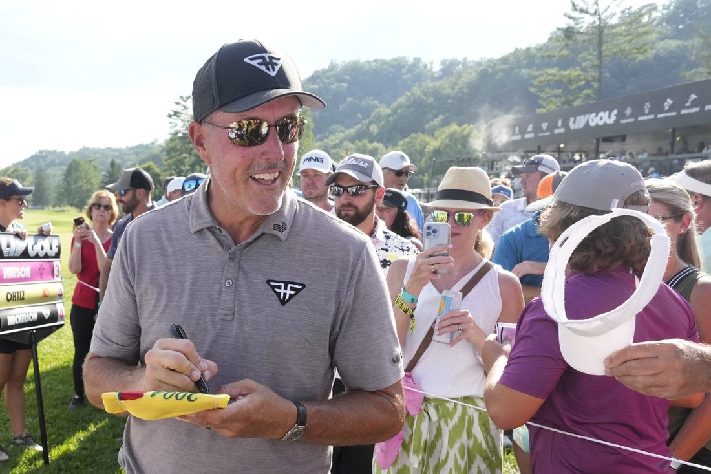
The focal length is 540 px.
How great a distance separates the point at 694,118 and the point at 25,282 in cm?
2179

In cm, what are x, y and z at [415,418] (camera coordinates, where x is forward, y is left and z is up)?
(302, -34, -100)

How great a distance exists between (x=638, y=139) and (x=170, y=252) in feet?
92.9

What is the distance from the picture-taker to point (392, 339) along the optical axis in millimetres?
1829

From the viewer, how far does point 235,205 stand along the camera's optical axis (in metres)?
1.87

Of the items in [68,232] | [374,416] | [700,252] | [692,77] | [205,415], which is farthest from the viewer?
[692,77]

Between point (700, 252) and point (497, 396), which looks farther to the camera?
point (700, 252)

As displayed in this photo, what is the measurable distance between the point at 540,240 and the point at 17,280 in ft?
14.9

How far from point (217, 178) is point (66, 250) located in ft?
82.7

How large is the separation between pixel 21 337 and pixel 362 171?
11.3 feet

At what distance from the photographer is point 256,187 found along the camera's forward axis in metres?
1.83

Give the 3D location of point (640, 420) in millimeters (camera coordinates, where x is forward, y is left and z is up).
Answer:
(1918, -1003, -647)

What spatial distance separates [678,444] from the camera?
97.6 inches

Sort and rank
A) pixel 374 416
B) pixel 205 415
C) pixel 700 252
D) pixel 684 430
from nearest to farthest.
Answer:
pixel 205 415, pixel 374 416, pixel 684 430, pixel 700 252

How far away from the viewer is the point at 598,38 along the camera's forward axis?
53312 mm

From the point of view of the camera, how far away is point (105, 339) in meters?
1.87

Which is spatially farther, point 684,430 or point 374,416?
point 684,430

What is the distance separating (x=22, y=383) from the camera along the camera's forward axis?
16.8 ft

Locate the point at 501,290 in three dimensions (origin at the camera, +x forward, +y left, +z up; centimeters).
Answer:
(320, -86, -32)

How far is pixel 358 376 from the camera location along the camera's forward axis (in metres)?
1.79

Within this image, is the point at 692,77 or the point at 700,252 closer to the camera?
the point at 700,252

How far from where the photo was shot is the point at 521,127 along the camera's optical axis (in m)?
30.7

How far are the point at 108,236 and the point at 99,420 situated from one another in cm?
210
